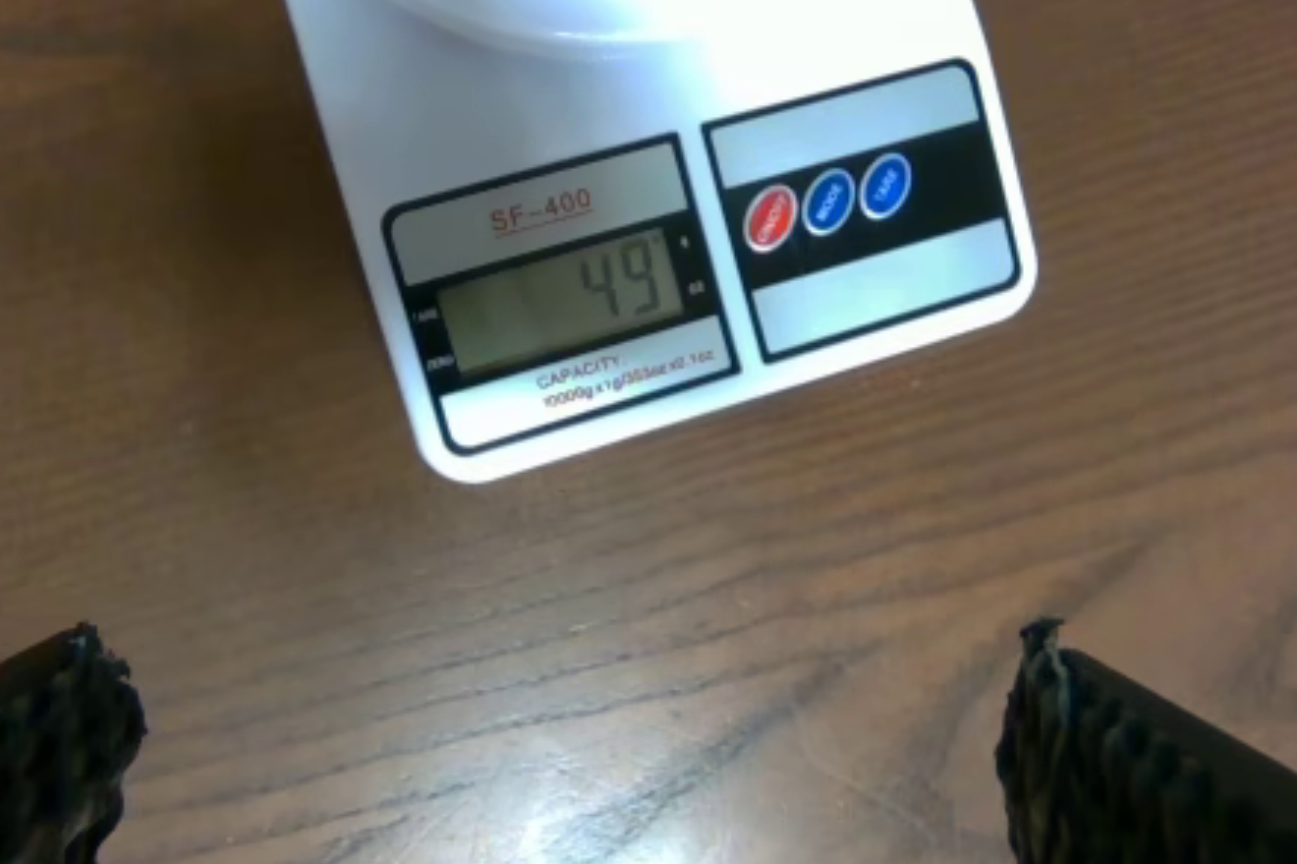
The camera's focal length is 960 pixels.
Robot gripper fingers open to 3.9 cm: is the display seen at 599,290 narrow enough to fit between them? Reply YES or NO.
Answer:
YES.
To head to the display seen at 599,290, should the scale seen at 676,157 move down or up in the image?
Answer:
Down.
